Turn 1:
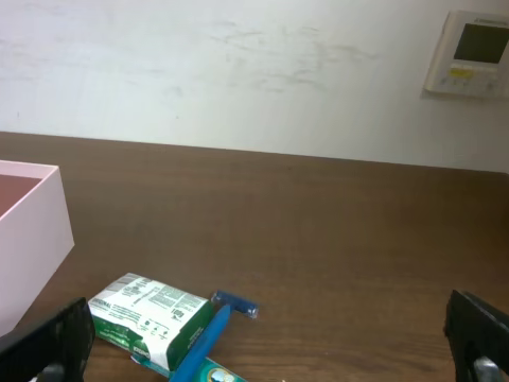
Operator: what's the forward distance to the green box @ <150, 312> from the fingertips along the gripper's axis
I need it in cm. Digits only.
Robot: 11.9
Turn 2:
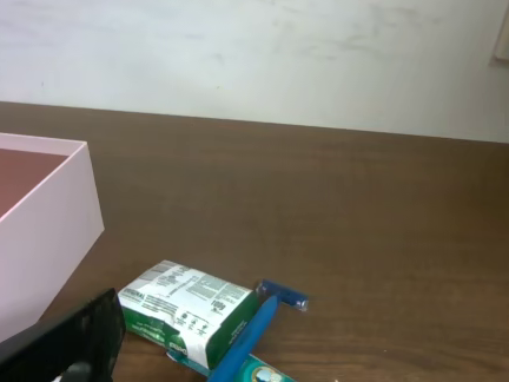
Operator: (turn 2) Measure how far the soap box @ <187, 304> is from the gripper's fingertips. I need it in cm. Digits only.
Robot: 18.3
